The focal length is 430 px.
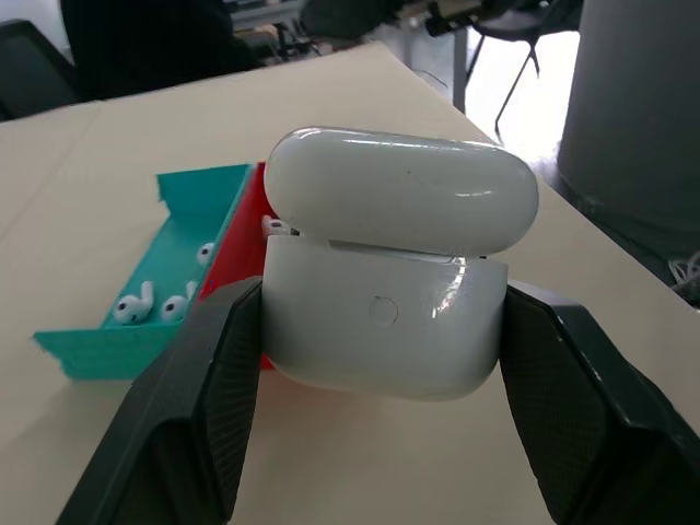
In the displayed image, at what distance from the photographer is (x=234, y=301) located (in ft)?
0.275

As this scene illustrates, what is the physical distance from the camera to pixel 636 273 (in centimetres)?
22.7

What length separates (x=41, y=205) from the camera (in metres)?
0.440

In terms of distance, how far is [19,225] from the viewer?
1.334 ft

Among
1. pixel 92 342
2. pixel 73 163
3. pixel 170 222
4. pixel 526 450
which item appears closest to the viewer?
pixel 526 450

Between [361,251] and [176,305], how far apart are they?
0.637 ft

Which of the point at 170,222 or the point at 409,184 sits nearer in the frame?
the point at 409,184

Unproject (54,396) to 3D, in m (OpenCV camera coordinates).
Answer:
(-0.152, 0.069, 0.223)

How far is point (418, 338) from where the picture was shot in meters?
0.084

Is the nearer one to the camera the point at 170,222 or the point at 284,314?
the point at 284,314

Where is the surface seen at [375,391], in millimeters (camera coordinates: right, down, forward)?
(6, 25, 86)

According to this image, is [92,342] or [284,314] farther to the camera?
[92,342]

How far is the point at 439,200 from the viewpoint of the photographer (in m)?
0.080

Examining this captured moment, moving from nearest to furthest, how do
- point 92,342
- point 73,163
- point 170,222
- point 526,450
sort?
point 526,450 → point 92,342 → point 170,222 → point 73,163

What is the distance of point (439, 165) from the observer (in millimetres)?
81

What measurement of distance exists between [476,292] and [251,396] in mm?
48

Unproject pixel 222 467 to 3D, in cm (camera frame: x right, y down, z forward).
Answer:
(-1.9, 3.1, 6.6)

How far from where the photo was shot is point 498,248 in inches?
3.29

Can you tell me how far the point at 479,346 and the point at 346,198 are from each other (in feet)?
0.129

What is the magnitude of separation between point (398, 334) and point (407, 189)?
1.10 inches

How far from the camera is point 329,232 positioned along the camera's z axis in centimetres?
8.5

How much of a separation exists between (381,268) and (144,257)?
0.929 ft

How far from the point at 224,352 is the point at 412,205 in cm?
4.2
